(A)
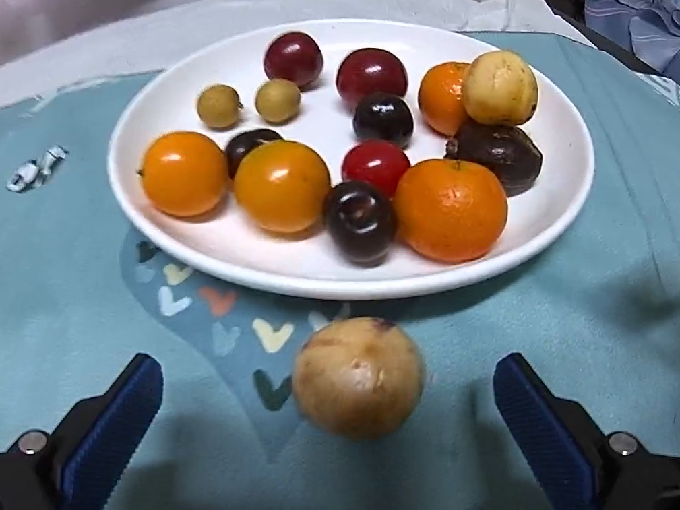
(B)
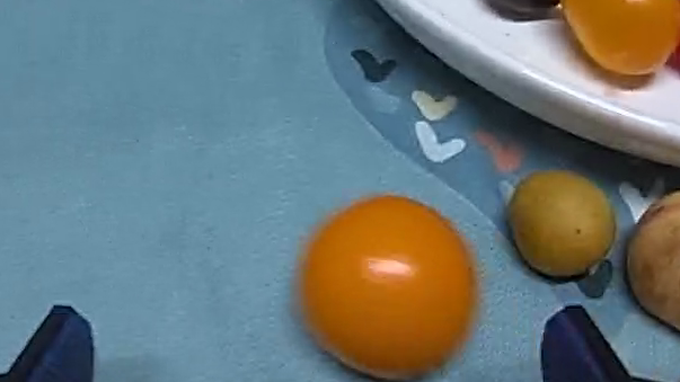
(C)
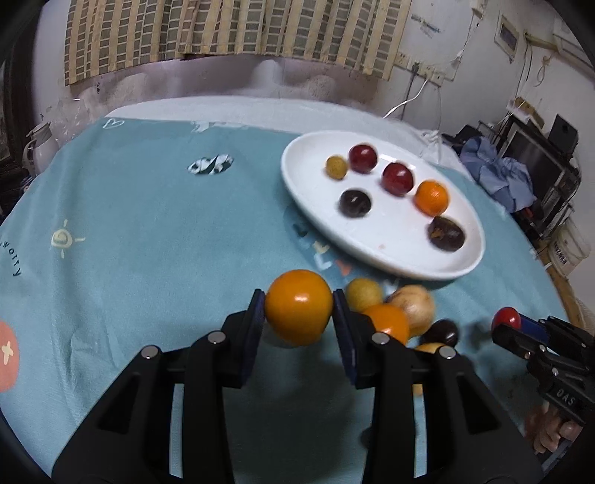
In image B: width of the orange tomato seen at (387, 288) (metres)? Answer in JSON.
{"result_m": 0.037}
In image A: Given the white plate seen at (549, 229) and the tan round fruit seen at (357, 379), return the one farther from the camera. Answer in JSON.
{"result": "white plate"}
